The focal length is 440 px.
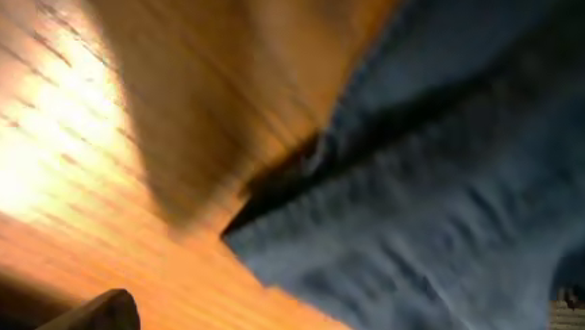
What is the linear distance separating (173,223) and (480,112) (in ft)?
0.242

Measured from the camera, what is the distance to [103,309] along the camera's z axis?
0.089 metres

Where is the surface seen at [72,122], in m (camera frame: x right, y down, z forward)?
(-0.040, -0.008, 0.085)

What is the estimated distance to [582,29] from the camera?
75 millimetres

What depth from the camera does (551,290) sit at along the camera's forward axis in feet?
0.434

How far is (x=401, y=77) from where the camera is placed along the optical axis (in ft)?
0.265

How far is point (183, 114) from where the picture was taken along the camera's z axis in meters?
0.084

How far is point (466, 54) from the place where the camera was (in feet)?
0.257

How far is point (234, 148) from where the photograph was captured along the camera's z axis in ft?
0.297

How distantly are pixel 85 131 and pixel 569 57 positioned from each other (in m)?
0.093

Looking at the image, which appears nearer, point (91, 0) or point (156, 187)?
point (91, 0)

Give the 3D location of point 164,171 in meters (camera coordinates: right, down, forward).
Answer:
(-0.026, 0.001, 0.095)

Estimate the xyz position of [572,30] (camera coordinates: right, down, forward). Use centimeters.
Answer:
(5.2, -2.5, 7.5)

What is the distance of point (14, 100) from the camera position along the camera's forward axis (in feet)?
0.265

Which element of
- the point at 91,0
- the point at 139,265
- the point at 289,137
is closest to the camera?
the point at 91,0

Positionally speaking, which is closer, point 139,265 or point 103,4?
point 103,4

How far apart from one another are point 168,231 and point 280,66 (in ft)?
0.177

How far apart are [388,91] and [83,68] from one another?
0.176ft

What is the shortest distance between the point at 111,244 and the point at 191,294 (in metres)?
0.030

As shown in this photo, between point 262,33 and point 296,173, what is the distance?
0.112ft

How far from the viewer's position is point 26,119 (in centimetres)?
8.4

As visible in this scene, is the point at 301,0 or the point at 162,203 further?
the point at 162,203

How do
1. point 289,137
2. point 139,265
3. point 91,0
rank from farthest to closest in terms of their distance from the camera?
point 139,265
point 289,137
point 91,0
